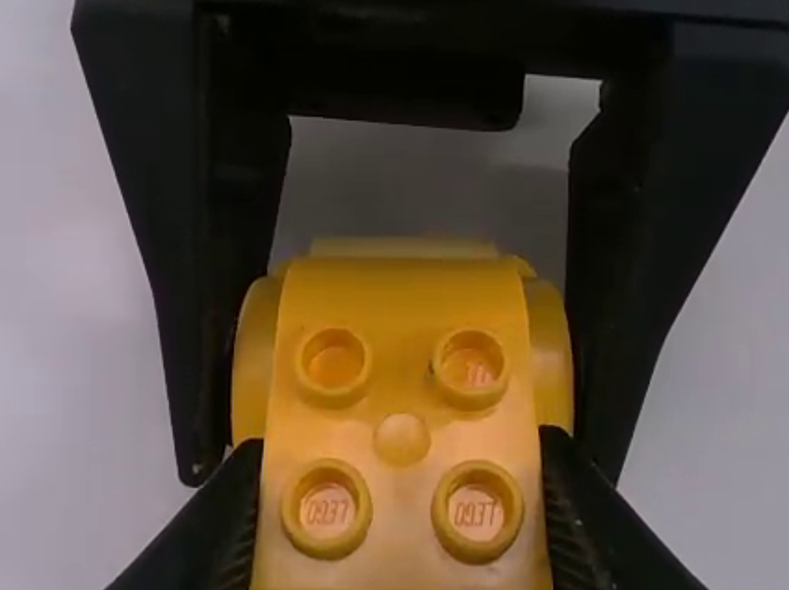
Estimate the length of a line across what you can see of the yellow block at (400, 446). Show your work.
Actual span ≈ 3.2 cm
Edges: (266, 446), (537, 446)
Span in pixels = 537 - 266 = 271 px
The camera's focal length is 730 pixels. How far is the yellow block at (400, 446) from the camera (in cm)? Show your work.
Distance from the camera = focal length × actual span / span in pixels = 730 × 3.2 / 271 = 8.6 cm
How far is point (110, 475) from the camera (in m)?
0.134
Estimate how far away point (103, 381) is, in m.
0.145
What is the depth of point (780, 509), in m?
0.130
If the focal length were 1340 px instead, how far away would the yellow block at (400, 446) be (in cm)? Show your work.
Distance from the camera = focal length × actual span / span in pixels = 1340 × 3.2 / 271 = 15.8 cm
